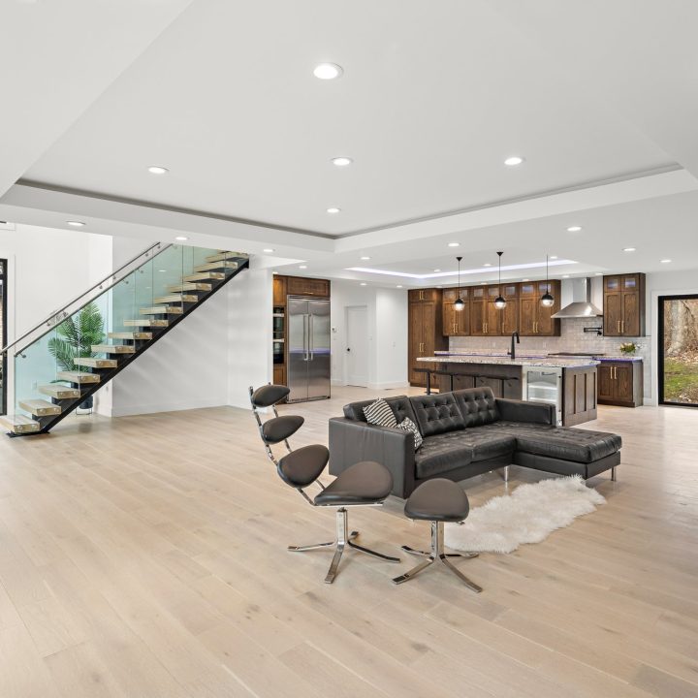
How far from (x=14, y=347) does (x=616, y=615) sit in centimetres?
864

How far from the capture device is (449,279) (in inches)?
471

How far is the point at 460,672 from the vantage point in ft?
7.18

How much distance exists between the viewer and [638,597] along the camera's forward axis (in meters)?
2.80

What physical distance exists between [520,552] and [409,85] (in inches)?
116

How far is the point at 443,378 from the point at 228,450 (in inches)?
182

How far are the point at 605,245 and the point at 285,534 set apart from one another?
5.38 m

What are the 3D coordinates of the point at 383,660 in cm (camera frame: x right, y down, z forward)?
(15, 138, 227)

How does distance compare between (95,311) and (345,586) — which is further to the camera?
(95,311)

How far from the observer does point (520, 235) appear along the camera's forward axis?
5773 millimetres

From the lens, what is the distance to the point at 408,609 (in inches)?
106

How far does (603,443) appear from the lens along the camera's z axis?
472cm

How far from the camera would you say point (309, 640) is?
2422 millimetres

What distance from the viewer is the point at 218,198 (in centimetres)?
511

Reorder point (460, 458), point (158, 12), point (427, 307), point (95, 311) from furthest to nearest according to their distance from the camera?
point (427, 307) → point (95, 311) → point (460, 458) → point (158, 12)

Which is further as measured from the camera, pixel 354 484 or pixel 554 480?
pixel 554 480

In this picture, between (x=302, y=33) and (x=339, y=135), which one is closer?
(x=302, y=33)

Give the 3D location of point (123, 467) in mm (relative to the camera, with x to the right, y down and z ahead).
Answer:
(-2425, 1278, 5508)

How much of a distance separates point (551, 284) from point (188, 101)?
31.0 ft

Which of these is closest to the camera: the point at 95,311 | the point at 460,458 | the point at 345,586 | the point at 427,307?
the point at 345,586

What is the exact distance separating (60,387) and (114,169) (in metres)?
4.39

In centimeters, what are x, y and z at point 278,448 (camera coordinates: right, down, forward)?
(-88, 125, 643)

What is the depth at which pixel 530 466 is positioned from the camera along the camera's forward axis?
489cm
